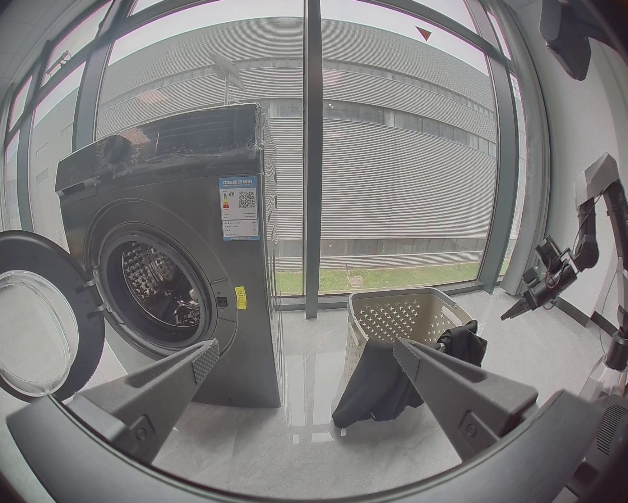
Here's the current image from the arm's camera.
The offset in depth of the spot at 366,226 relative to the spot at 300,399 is 19.1 inches.
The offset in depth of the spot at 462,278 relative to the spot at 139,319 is 36.3 inches.
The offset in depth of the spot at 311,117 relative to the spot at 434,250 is -19.2 inches.
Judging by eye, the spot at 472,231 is 46.7 inches from the camera.
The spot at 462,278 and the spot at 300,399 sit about 59.3 inches from each other.
